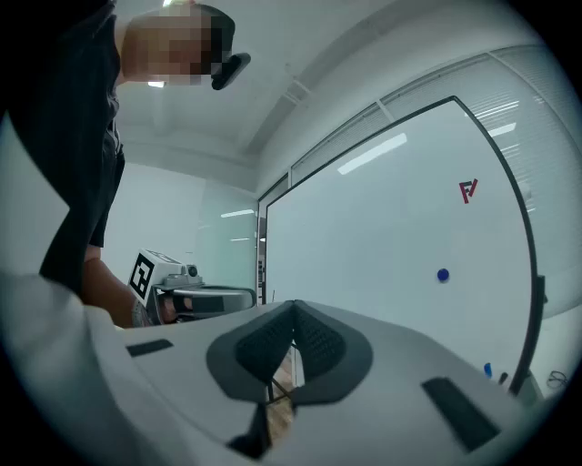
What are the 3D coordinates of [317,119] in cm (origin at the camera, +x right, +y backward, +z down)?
(30.1, -131.5, -130.1)

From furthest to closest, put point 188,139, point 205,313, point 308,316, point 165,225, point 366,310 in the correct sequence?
point 188,139
point 165,225
point 366,310
point 205,313
point 308,316

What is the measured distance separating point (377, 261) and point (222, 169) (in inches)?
109.12

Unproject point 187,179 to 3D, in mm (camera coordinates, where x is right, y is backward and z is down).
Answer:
(-1589, -1734, -803)

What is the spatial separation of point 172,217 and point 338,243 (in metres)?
2.122

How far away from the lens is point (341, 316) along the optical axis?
2.88 inches

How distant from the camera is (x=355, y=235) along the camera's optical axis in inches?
18.44

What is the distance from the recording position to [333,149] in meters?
1.108

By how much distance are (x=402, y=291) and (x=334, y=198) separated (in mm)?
425

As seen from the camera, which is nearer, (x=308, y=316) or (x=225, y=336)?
(x=225, y=336)

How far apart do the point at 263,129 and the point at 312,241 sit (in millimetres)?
2560

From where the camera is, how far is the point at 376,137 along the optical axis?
42.2 cm

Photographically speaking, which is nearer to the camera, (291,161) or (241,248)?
(291,161)

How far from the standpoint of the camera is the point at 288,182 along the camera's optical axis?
5.099ft

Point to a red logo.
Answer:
(468,191)

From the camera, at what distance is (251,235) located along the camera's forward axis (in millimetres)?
2018

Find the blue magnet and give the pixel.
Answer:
(443,274)

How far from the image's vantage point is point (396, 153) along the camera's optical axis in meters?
0.360

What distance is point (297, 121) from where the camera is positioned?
1.652 meters
